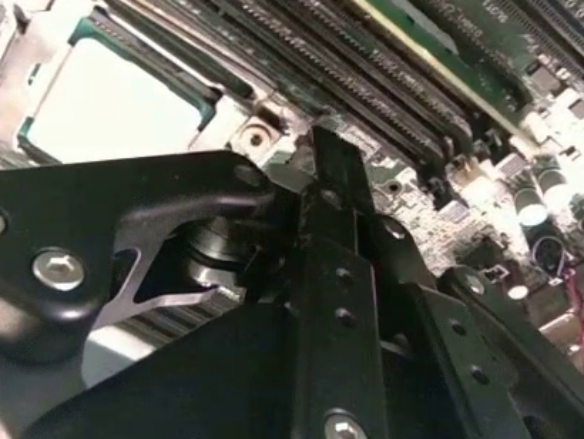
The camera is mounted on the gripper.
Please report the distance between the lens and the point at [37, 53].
It's about 0.151 meters away.

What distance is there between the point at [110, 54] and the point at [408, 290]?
About 0.102 meters.

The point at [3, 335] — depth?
Maybe 0.068 meters.

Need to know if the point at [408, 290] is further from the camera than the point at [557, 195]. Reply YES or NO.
NO

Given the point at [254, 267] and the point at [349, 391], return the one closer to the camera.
The point at [349, 391] is nearer.

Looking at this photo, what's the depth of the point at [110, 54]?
Roughly 0.149 meters.

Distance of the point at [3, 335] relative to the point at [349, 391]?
Around 0.042 meters.

